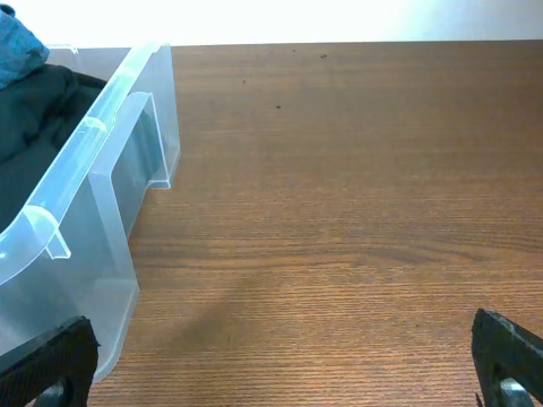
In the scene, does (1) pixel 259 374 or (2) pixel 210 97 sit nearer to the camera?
(1) pixel 259 374

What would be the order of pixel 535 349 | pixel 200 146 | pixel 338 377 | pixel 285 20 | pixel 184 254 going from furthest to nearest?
pixel 285 20
pixel 200 146
pixel 184 254
pixel 338 377
pixel 535 349

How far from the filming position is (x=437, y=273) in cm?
27.0

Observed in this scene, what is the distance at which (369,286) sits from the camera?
26.2cm

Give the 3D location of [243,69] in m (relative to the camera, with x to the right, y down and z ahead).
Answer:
(-0.039, -0.186, 0.508)

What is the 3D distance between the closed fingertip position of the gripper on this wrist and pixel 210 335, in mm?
155

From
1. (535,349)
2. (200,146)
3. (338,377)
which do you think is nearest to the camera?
(535,349)

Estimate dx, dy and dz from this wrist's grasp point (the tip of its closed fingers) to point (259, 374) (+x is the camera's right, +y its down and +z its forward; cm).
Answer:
(-0.6, 6.8, 12.4)

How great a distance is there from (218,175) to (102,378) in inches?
7.54

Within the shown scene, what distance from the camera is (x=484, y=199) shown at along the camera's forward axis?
1.064 ft

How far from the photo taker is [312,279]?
0.266 meters

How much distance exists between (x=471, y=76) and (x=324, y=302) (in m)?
0.410

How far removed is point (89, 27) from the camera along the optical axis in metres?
0.542

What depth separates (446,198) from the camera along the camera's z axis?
1.068 ft

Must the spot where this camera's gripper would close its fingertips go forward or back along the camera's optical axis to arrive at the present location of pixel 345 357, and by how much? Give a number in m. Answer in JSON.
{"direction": "forward", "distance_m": 0.131}

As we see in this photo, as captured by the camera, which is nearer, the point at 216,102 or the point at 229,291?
the point at 229,291

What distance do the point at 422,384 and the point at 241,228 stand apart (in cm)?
16.6

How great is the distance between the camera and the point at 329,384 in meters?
0.215

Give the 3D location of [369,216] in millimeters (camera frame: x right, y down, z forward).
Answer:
(83, 11, 311)

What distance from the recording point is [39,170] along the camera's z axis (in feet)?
0.730

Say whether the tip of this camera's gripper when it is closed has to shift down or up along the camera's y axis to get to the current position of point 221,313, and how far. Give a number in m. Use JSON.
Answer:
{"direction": "down", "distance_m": 0.040}

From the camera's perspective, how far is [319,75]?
19.42 inches

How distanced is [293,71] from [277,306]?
0.356 meters

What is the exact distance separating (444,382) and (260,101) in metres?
0.345

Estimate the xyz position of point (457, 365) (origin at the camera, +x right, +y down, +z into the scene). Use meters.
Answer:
(0.113, 0.099, 0.223)

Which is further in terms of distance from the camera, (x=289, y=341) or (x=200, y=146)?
(x=200, y=146)

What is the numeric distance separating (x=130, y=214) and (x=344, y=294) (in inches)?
7.10
